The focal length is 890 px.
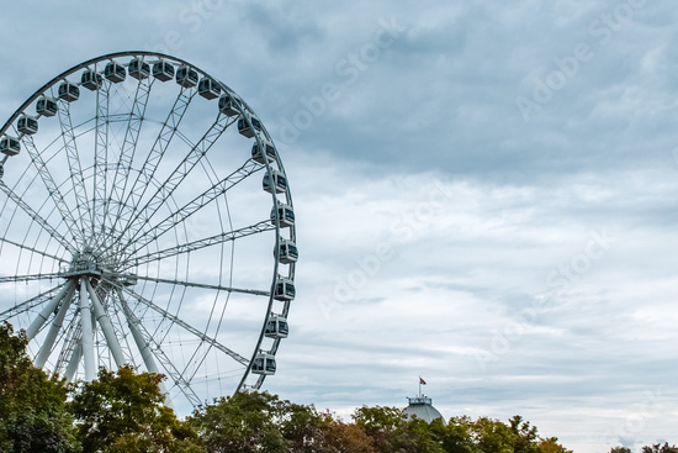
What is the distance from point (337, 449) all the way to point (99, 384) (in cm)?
1633

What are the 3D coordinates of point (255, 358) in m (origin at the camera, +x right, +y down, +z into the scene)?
(-4.87, 7.74, 51.88)

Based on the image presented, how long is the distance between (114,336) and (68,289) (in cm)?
508

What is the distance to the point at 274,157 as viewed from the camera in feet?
180

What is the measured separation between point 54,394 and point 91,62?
2599 centimetres

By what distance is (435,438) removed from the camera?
229ft

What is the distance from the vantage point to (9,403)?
3111 centimetres

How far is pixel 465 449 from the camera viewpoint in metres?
70.7

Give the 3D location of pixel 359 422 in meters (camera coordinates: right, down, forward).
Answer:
(1.46, 14.23, 64.56)

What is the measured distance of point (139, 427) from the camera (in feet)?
129

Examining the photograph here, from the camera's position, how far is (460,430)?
72118 mm

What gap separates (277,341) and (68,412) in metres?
19.3

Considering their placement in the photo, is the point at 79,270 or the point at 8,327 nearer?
the point at 8,327

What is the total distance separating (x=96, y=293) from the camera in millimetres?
52256

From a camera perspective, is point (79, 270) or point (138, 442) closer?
point (138, 442)

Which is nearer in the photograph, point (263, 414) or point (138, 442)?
point (138, 442)

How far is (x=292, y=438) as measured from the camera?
4948 cm

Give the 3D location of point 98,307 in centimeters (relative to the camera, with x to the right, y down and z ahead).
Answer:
(-1405, 474, 5096)

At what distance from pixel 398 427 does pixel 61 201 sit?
2901 cm

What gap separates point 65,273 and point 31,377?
20.1 meters

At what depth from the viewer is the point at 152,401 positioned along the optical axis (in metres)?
40.3
